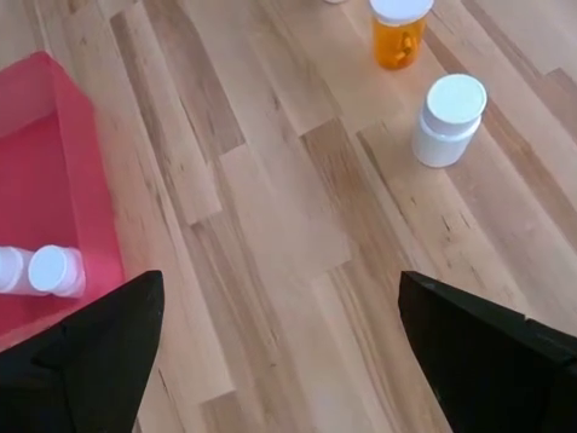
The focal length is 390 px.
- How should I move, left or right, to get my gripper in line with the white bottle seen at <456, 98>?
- Right.
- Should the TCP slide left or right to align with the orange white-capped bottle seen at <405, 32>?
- Right.
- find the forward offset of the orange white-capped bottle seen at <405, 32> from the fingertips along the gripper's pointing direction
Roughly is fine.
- ~229 millimeters.
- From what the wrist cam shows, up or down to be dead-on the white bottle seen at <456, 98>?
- Up.
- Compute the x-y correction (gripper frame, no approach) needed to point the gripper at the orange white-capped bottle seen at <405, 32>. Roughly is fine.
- Right by 107 millimeters, then up by 84 millimeters.
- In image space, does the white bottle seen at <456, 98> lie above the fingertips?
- Yes.
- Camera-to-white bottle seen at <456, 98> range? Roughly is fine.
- ~249 millimeters.
